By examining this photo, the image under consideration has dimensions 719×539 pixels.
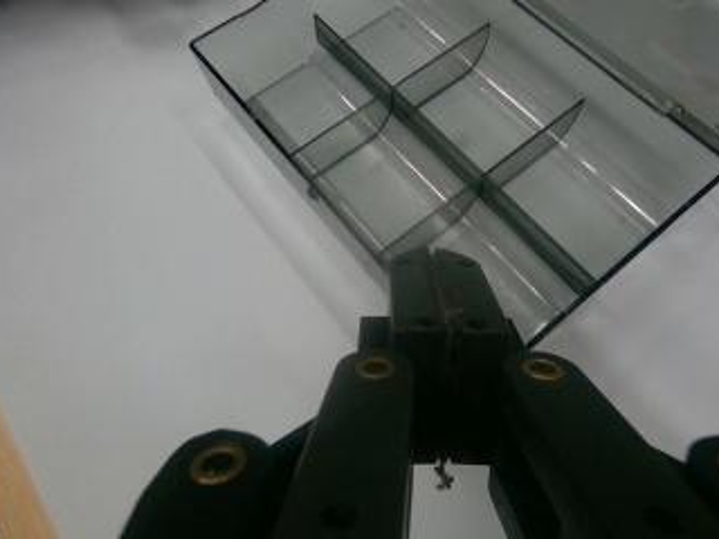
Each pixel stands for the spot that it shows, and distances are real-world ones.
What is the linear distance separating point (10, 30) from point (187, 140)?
0.14 meters

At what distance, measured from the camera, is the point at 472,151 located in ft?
0.75

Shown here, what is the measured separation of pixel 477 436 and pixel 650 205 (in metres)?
0.18

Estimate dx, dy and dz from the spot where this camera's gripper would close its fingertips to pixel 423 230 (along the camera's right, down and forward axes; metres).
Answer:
(0.015, -0.024, 0.103)

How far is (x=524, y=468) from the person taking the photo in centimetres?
6.6

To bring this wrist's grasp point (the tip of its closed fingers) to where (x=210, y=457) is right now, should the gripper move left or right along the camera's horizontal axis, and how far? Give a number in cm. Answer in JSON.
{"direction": "left", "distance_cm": 3.2}

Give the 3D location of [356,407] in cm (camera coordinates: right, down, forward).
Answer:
(0.0, 1.8, 6.5)

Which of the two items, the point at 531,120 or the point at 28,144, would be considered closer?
the point at 531,120

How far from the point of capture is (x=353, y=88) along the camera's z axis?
0.804 feet

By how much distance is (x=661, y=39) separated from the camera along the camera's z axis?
0.25 meters

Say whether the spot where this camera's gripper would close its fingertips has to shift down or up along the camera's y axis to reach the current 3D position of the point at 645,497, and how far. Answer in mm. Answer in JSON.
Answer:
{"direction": "down", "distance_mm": 17}

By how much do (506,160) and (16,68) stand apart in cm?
26.6

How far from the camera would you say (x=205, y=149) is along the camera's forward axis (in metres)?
0.24

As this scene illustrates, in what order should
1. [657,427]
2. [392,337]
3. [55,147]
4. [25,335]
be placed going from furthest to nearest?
[55,147] > [25,335] > [657,427] > [392,337]

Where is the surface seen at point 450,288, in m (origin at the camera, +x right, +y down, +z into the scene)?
(0.018, 0.004, 0.094)

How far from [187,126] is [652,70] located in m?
0.24

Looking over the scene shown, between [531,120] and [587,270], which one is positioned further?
[531,120]

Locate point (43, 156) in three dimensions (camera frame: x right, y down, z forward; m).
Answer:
(-0.158, -0.057, 0.250)

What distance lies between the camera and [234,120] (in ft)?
0.81

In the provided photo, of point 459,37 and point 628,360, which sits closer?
point 628,360

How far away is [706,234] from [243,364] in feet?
0.68

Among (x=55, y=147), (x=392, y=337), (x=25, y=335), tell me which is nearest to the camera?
(x=392, y=337)

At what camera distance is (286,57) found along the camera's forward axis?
0.804 ft

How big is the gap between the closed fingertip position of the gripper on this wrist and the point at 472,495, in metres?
0.10

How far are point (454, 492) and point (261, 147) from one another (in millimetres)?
165

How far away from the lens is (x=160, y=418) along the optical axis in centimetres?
19.8

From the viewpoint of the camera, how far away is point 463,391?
8.1cm
